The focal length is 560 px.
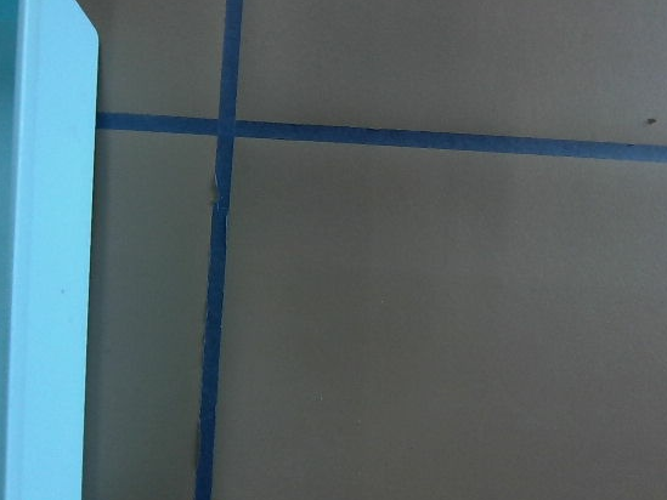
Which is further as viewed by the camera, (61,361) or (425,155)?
(425,155)

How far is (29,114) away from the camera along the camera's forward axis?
0.781 feet

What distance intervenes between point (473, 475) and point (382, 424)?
0.064m

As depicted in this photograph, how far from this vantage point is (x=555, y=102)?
0.349 metres

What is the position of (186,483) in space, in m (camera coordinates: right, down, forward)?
(-0.089, 0.142, 0.341)

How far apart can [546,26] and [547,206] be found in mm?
112

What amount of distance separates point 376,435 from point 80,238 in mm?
207

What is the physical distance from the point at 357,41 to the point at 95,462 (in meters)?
0.302

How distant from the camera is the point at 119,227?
0.339 meters

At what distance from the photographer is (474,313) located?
347 millimetres

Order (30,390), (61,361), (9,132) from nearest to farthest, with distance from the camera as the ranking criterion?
(30,390) → (61,361) → (9,132)

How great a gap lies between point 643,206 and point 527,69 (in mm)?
111

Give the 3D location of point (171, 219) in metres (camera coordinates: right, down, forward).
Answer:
(-0.098, -0.019, 0.340)

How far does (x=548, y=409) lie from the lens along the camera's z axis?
0.349 m

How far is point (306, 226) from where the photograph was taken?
1.127 feet

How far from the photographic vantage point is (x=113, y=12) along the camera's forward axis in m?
0.339

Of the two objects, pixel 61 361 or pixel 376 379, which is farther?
pixel 376 379

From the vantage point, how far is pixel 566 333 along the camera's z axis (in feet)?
1.146

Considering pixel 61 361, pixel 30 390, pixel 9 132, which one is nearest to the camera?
pixel 30 390

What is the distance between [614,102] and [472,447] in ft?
0.757

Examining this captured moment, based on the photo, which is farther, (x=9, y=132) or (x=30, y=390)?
(x=9, y=132)

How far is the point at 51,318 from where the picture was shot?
26.7 centimetres

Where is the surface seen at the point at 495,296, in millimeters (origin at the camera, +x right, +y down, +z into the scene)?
(99, 29, 348)
